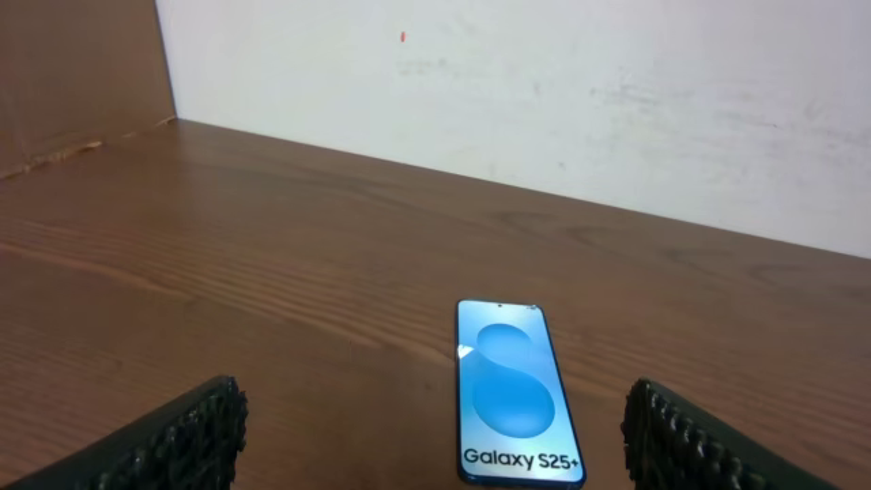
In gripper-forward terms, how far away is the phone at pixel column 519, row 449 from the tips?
Approx. 0.112 meters
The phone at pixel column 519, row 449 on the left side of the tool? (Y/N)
N
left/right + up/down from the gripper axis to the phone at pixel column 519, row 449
Right by 0.049 meters; down by 0.153 meters
